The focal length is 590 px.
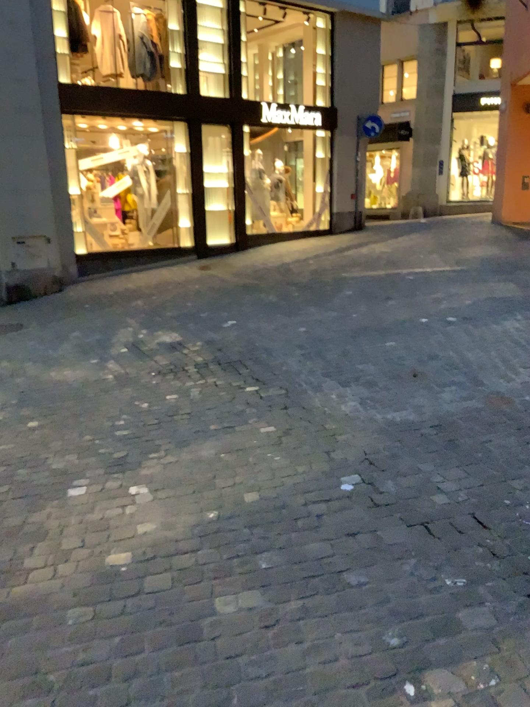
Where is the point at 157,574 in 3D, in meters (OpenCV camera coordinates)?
(-0.40, 0.86, 2.22)

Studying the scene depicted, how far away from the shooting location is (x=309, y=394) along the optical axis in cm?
414

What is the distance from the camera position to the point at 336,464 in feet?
9.98

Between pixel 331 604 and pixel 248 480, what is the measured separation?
1.05 meters

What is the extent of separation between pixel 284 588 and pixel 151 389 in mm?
2794

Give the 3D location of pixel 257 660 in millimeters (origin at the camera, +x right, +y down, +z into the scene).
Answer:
(-21, 948, 1774)

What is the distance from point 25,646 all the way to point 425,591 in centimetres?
133

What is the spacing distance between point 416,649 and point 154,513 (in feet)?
4.42

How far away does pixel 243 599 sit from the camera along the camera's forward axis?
2043 millimetres

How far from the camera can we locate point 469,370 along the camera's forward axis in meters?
4.25

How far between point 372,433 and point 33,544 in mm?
1859

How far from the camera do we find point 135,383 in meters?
4.83

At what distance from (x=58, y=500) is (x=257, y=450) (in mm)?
1077

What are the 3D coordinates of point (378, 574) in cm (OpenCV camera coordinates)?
(41, 82, 210)

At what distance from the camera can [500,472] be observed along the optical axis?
277cm

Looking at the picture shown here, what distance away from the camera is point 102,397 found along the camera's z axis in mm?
4578

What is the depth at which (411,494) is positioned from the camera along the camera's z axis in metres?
2.64

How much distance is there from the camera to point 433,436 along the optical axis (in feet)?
10.6
